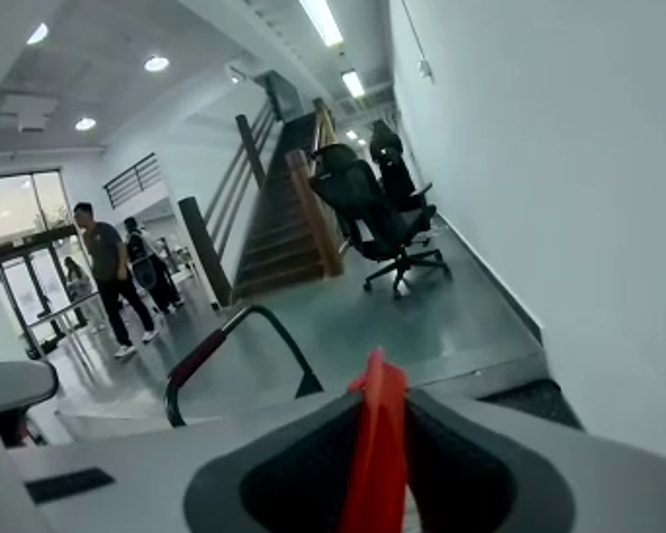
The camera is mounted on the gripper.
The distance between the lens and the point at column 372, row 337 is 162 centimetres.
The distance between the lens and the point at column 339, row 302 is 231 centimetres.
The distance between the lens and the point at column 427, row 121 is 225 centimetres.
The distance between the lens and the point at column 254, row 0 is 205 centimetres.
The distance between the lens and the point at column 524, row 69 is 53 centimetres.
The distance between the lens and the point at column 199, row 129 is 393 centimetres.
